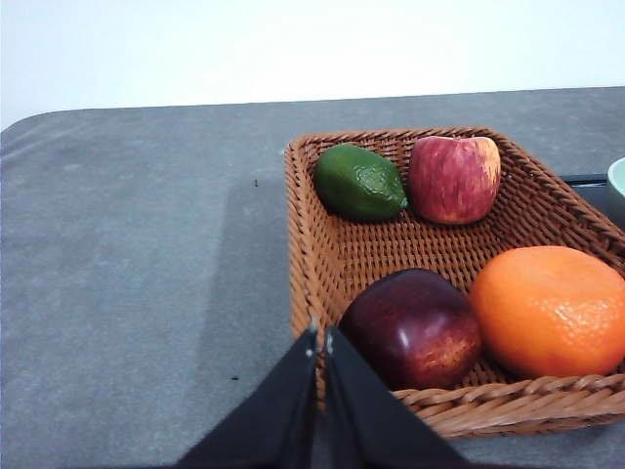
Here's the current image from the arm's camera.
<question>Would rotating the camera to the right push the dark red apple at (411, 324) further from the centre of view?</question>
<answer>no</answer>
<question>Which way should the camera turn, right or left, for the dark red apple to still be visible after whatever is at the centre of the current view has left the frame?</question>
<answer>right</answer>
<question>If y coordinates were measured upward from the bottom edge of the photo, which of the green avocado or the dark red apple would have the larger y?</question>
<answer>the green avocado</answer>
